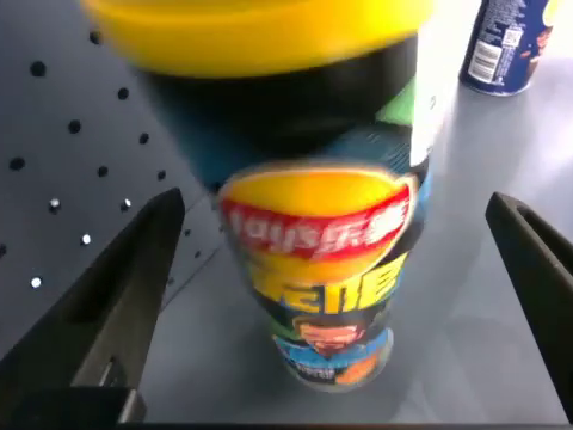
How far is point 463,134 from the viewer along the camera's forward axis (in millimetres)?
330

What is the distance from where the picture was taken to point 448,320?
222 mm

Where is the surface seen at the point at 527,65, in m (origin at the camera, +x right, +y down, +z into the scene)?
(0.210, -0.131, 0.325)

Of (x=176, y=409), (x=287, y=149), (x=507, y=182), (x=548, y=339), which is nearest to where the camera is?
(x=287, y=149)

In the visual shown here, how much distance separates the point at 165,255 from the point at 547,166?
0.308 metres

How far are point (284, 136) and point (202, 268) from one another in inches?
8.28

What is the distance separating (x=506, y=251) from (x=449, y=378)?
0.120m

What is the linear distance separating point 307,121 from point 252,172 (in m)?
0.016

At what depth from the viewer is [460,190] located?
0.289 metres

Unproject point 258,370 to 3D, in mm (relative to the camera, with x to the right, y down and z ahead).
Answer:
(-15, 88, 217)

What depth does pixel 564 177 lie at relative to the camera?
11.29 inches

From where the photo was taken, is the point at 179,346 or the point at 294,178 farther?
the point at 179,346

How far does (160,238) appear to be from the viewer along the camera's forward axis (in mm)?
107

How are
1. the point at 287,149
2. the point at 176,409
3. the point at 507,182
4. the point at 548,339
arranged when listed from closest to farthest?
the point at 287,149
the point at 548,339
the point at 176,409
the point at 507,182

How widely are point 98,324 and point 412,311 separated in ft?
0.631

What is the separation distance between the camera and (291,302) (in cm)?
11.1

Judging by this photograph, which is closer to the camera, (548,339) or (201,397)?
(548,339)

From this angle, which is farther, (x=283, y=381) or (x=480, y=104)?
(x=480, y=104)

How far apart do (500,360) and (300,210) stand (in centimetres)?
18.8

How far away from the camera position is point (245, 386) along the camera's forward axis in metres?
0.212

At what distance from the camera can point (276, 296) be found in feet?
0.366

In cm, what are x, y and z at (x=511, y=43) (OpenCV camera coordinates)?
(18.6, -14.2, 31.0)

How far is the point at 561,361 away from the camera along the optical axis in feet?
0.281
